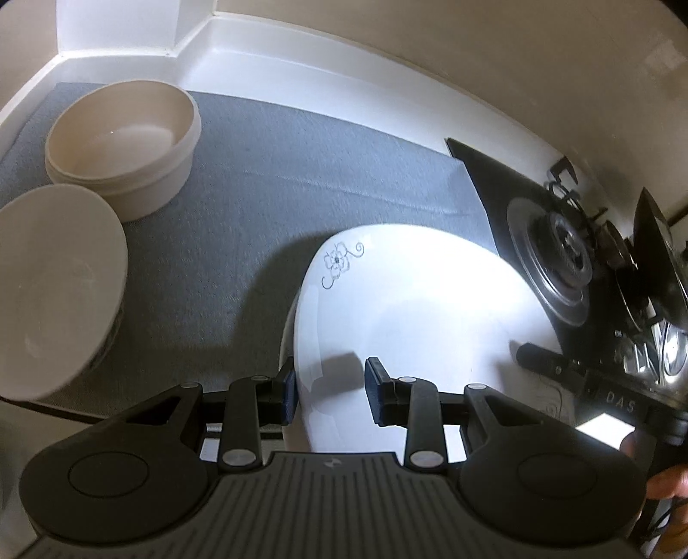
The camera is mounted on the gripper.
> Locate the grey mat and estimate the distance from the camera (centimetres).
(258, 194), 24.1 cm
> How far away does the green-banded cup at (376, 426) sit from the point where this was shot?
green-banded cup not found
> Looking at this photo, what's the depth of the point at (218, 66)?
30.7 cm
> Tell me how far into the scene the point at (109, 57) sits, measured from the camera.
19.5 cm
